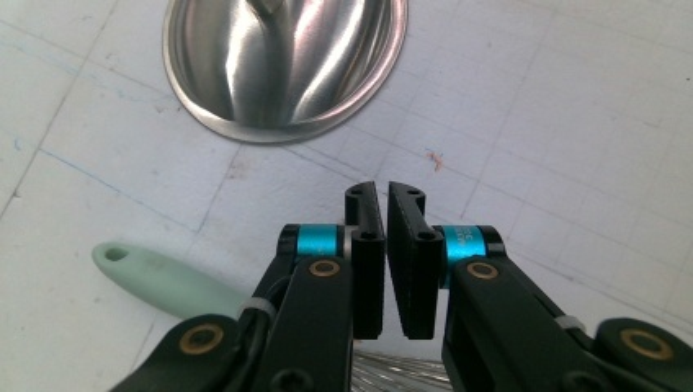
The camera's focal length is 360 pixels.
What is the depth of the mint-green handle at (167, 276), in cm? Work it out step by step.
Actual span ~ 2.5 cm
Endpoints: (153, 305), (176, 260)
Span in the image = sqrt((176 - 153)**2 + (305 - 260)**2) = 51 px
Distance = focal length * actual span / span in the image = 360 * 2.5 / 51 = 17.6 cm
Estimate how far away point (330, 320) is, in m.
0.055
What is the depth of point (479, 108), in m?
0.182
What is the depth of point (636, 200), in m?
0.165
